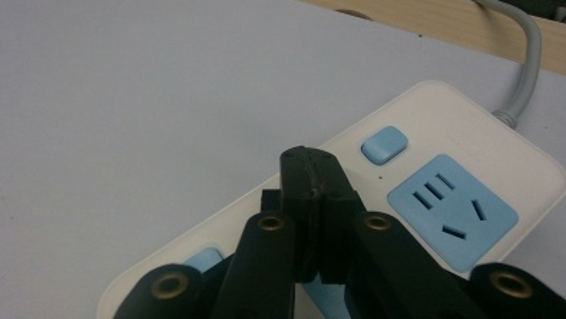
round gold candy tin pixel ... Not in frame.
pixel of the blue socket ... <453, 213>
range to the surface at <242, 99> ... 178 mm.
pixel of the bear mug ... Not in frame.
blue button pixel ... <386, 145>
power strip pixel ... <434, 129>
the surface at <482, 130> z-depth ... 129 mm.
